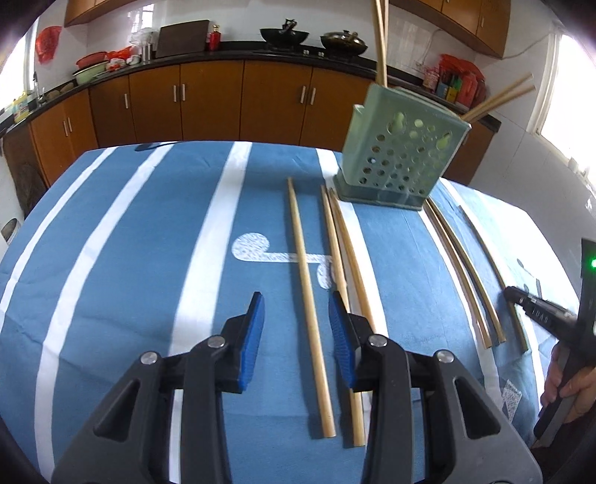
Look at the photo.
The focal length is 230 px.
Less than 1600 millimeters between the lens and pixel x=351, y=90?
yes
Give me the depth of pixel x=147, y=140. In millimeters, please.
1185 millimeters
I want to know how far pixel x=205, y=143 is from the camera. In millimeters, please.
322 millimeters
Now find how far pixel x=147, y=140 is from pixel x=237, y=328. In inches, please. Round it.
65 inches
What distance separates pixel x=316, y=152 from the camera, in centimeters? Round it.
34 centimeters
